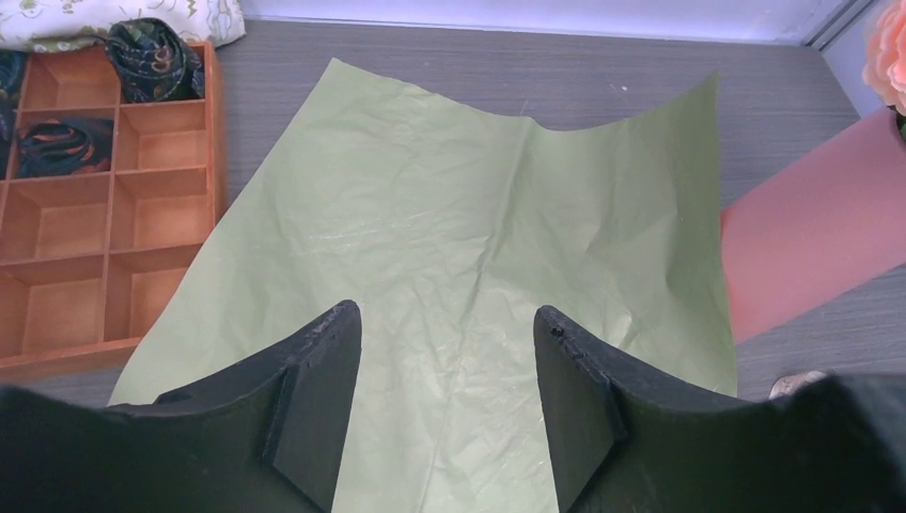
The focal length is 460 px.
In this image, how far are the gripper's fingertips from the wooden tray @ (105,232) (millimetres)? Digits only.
400
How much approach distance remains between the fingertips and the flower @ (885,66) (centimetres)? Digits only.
8.9
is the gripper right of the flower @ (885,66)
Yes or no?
no
